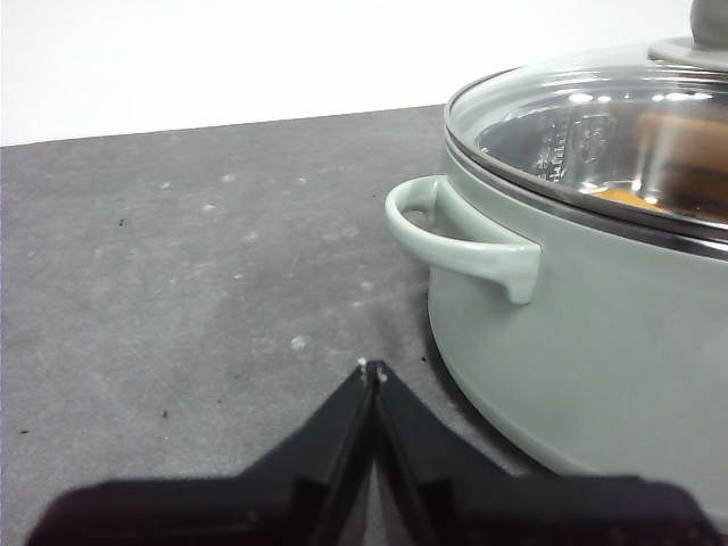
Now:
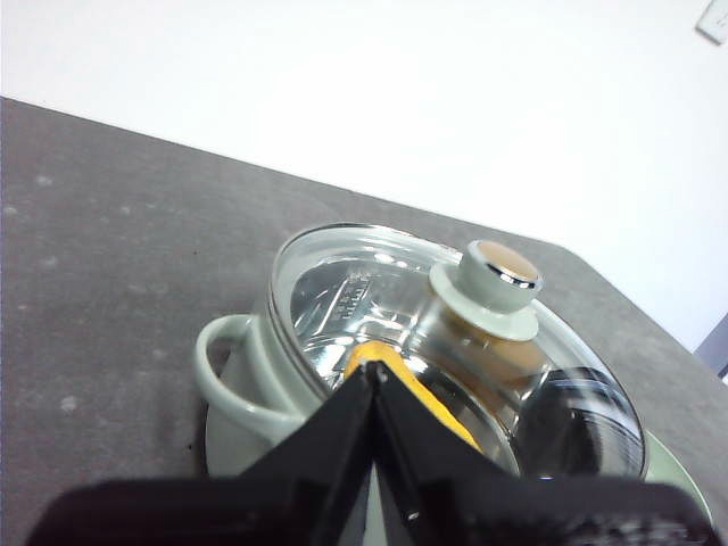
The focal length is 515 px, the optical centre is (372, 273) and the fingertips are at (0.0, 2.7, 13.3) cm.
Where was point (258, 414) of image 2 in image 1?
[479, 251]
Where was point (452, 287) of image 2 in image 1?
[693, 51]
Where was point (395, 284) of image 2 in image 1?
[603, 128]
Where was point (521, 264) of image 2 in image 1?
out of view
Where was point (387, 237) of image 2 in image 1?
[572, 67]
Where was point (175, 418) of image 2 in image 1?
[401, 335]
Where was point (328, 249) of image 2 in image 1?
[510, 104]
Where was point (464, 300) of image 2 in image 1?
[716, 55]
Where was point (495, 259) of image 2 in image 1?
out of view
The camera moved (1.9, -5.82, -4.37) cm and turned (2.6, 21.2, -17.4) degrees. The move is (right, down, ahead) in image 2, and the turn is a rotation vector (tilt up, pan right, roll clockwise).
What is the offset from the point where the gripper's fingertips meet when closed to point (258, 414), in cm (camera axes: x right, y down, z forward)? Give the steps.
Same point in image 1: (479, 251)
Lens distortion: small
Corrected for the turn = (479, 251) rotated by (-2.6, -21.2, 17.4) degrees = (287, 278)
Disparity in y = 278 - 414 = -136 px
Pixels from centre = 278 - 273 = 5 px
Depth = (focal length * move down - pixels from centre * move ahead) / disparity = (515 * (-5.82) - 5 * (-4.37)) / (-136) = (-2997.3 - (-21.85)) / (-136) = -2975.45 / (-136) = 21.9 cm
Right of the camera = (x - centre x) * depth / focal length = (258 - 372) * 21.9 / 515 = -4.8 cm
Down from the camera = (y - centre y) * depth / focal length = (414 - 273) * 21.9 / 515 = 6.0 cm
From the fingertips = (right, down, depth) - fingertips = (-4.8, 6.0, 21.9) - (0.0, 2.7, 13.3) = (-4.8, 3.3, 8.6) cm
Between the fingers? no
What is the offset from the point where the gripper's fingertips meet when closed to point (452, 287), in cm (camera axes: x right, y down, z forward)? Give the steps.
Same point in image 1: (693, 51)
Lens distortion: small
Corrected for the turn = (693, 51) rotated by (-2.6, -21.2, 17.4) degrees = (507, 171)
Disparity in y = 171 - 287 = -116 px
Pixels from centre = 171 - 273 = -102 px
Depth = (focal length * move down - pixels from centre * move ahead) / disparity = (515 * (-5.82) - (-102) * (-4.37)) / (-116) = (-2997.3 - 445.74) / (-116) = -3443.04 / (-116) = 29.7 cm
Right of the camera = (x - centre x) * depth / focal length = (452 - 372) * 29.7 / 515 = 4.6 cm
Down from the camera = (y - centre y) * depth / focal length = (287 - 273) * 29.7 / 515 = 0.8 cm
From the fingertips = (right, down, depth) - fingertips = (4.6, 0.8, 29.7) - (0.0, 2.7, 13.3) = (4.6, -1.9, 16.4) cm
Between the fingers? no
